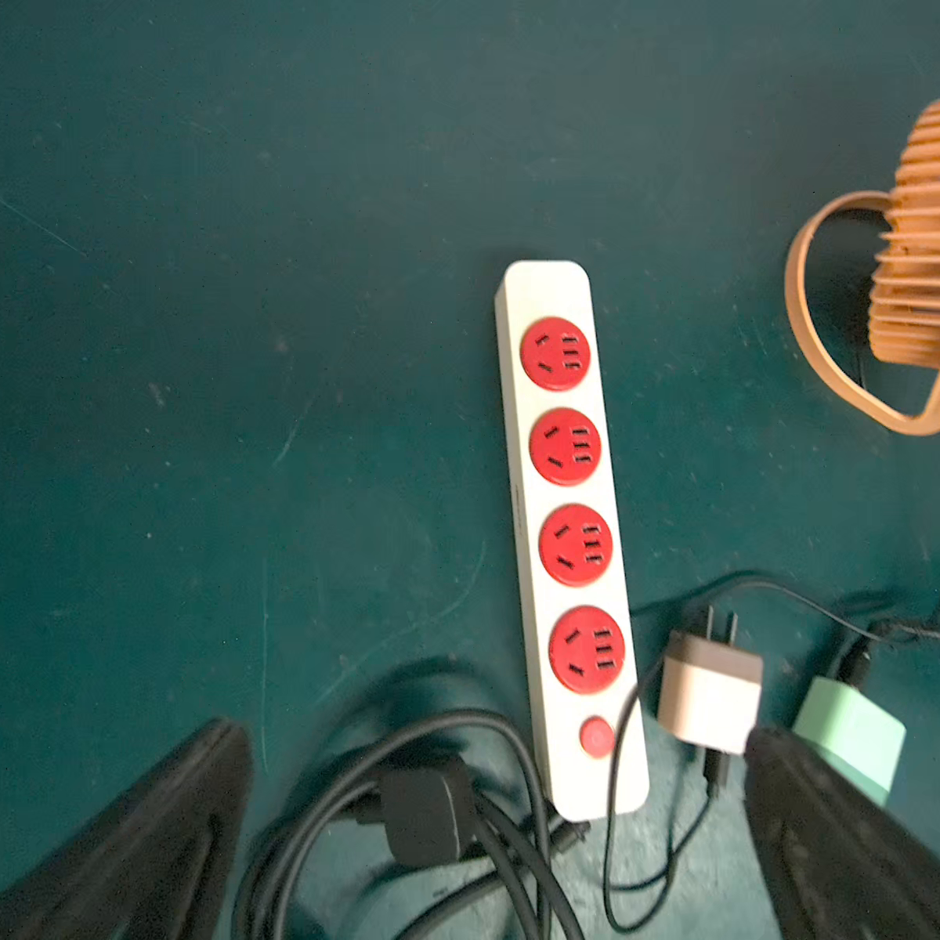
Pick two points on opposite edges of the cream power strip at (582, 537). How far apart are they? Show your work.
Physical span ≈ 4.9 cm
Endpoints: (517, 544), (619, 534)
Span in pixels = sqrt((619 - 517)^2 + (544 - 534)^2) = 102 px
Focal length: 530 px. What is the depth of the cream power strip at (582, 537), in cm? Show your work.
Distance = focal length * physical span / span in pixels = 530 * 4.9 / 102 = 25.5 cm
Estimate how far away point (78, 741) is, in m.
0.23
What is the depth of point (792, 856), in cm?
8.5
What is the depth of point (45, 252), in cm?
25.9
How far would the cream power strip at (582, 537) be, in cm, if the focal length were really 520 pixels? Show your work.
Distance = focal length * physical span / span in pixels = 520 * 4.9 / 102 = 25.0 cm
